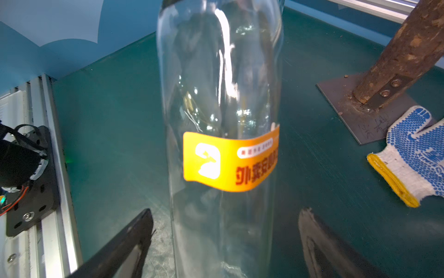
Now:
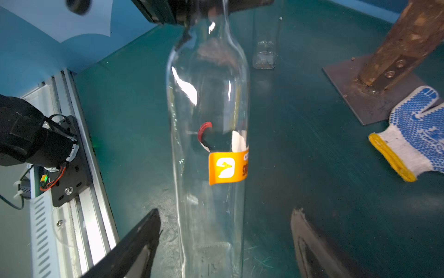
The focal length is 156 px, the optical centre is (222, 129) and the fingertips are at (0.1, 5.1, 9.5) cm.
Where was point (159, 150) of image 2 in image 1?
[142, 167]
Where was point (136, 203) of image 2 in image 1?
[110, 231]
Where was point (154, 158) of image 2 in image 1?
[135, 177]
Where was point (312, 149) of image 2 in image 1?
[310, 169]
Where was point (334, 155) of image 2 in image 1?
[333, 176]
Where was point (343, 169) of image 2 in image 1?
[343, 191]
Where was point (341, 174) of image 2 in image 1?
[341, 198]
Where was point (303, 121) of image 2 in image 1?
[299, 138]
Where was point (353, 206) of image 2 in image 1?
[355, 235]
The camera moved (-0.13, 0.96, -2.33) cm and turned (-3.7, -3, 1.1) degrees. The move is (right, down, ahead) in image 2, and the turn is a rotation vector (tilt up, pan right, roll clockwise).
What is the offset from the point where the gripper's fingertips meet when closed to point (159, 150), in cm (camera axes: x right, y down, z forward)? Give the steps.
In image 1: (142, 167)
Lens distortion: small
With the camera's turn undone = (142, 167) rotated by (3.7, 3, -1.1) degrees = (154, 157)
Parallax in y = 157 − 150 = 7 px, too small to triangulate
Estimated depth ≈ 32.2 cm
Right of the camera ≈ -12.9 cm
Down from the camera ≈ 3.9 cm
From the fingertips = (right, down, depth) − fingertips = (-12.9, 3.9, 32.2) − (0.1, 5.1, 9.5) = (-13.0, -1.2, 22.7) cm
Between the fingers? no
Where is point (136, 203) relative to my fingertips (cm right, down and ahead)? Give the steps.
In image 1: (110, 231)
Lens distortion: small
With the camera's turn undone = (110, 231) rotated by (3.7, 3, -1.1) degrees = (128, 216)
Parallax in y = 216 − 203 = 13 px
Pixels from centre = 216 − 129 = 87 px
Depth = (focal length × move down − pixels from centre × move ahead) ÷ parallax = (156 × 0.96 − 87 × (-2.33)) ÷ 13 = (149.76 − (-202.71)) ÷ 13 = 352.47 ÷ 13 = 27.1 cm
Right of the camera ≈ -14.9 cm
Down from the camera ≈ 12.0 cm
From the fingertips = (right, down, depth) − fingertips = (-14.9, 12.0, 27.1) − (0.1, 5.1, 9.5) = (-15.0, 6.9, 17.6) cm
Between the fingers? no
